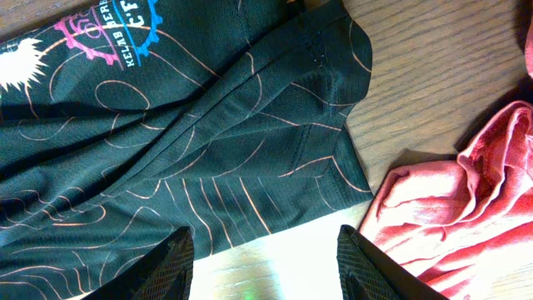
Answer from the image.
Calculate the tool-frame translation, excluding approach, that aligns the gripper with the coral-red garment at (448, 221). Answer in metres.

0.12 m right; 0.05 m down.

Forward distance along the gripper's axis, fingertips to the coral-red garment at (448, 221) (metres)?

Approximately 0.07 m.

